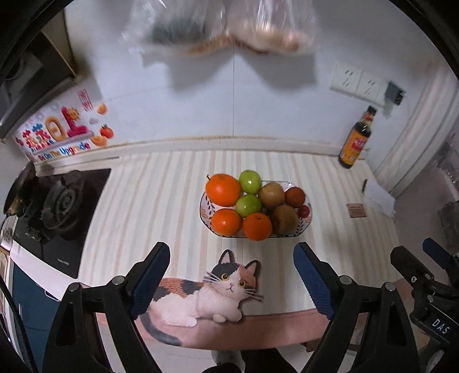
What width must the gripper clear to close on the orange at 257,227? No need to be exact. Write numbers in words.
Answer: Six centimetres.
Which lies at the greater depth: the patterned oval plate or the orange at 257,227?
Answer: The patterned oval plate.
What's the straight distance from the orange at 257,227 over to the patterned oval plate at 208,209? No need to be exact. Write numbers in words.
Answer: Fourteen centimetres.
